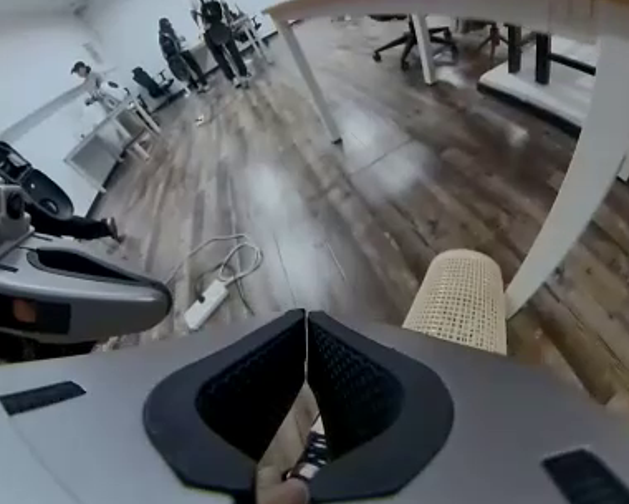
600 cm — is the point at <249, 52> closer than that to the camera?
yes

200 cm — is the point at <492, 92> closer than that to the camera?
yes

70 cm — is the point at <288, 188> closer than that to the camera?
no

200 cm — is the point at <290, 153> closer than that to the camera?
yes

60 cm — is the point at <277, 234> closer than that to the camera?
no

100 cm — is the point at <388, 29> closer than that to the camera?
no

